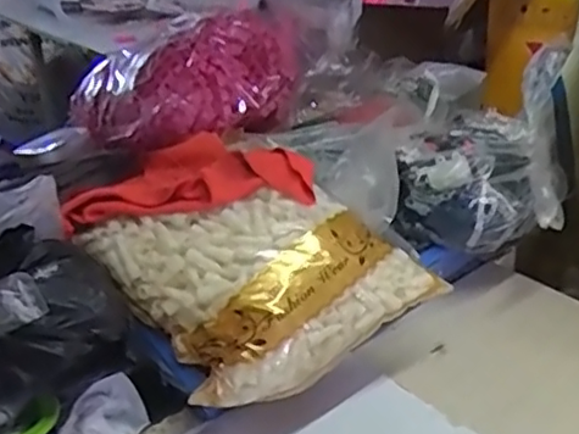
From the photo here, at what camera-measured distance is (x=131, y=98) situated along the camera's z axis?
699mm

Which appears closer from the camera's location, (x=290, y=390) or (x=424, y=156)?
(x=290, y=390)

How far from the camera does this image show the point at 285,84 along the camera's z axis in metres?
0.789

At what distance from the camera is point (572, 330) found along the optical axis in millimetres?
759

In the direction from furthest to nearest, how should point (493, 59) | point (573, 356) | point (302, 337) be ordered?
1. point (493, 59)
2. point (573, 356)
3. point (302, 337)

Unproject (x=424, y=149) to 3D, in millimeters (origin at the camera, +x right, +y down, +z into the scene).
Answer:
(153, -76, 816)

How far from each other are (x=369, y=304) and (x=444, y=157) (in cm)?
24.6

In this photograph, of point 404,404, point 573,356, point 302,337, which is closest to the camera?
point 302,337

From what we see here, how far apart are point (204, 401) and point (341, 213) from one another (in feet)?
0.652

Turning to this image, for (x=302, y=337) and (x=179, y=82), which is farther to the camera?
(x=179, y=82)

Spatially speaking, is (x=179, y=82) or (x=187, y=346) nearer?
(x=187, y=346)

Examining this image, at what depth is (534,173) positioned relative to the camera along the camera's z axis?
0.782m

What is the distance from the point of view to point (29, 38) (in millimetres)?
1969

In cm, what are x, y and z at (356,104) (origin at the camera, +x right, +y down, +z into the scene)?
(7.0, -11.7, 75.8)

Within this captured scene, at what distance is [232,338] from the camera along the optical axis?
0.564m

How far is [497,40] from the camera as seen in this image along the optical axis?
987mm

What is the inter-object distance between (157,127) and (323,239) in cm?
20.7

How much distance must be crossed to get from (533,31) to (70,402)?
2.410ft

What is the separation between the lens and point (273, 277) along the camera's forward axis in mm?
566

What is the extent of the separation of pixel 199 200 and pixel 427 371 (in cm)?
28.4

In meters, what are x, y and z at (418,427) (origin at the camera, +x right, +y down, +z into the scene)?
(0.116, 0.189, 0.630)

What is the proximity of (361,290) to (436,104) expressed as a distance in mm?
341

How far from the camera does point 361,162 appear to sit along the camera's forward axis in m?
0.678
